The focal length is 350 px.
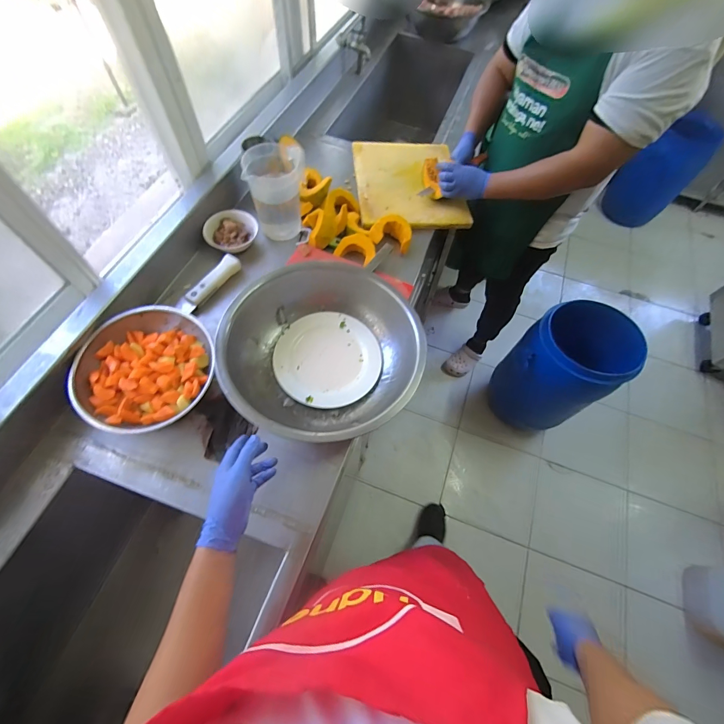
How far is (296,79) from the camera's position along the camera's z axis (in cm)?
127.0

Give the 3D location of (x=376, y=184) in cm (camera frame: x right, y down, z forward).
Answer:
(4.6, -56.8, 112.2)

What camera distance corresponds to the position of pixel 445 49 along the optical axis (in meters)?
1.602

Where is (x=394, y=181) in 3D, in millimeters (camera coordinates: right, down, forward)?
(107, -587, 1138)

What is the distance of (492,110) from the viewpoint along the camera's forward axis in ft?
3.551

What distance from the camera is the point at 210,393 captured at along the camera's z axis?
30.35 inches

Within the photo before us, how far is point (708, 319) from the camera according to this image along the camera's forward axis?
1.955 metres

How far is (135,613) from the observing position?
3.229 ft

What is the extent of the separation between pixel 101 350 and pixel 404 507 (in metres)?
1.223

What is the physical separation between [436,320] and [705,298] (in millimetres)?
1586

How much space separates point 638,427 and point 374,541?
136.6cm

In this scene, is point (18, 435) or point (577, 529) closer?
point (18, 435)

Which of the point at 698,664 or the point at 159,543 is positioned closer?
the point at 159,543

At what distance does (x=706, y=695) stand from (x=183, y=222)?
221.7 cm

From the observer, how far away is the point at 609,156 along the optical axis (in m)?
0.864

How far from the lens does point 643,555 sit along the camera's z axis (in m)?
1.433

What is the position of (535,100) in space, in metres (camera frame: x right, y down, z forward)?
(0.457, -0.689, 0.926)

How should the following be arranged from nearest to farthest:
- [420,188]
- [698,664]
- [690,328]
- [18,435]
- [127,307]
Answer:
[18,435]
[127,307]
[420,188]
[698,664]
[690,328]

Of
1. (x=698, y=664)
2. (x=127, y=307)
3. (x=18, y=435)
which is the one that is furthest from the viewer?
(x=698, y=664)

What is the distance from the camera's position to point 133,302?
32.08 inches

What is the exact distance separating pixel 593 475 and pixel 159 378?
178.2 cm

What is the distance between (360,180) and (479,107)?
0.426 m

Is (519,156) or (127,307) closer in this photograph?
(127,307)
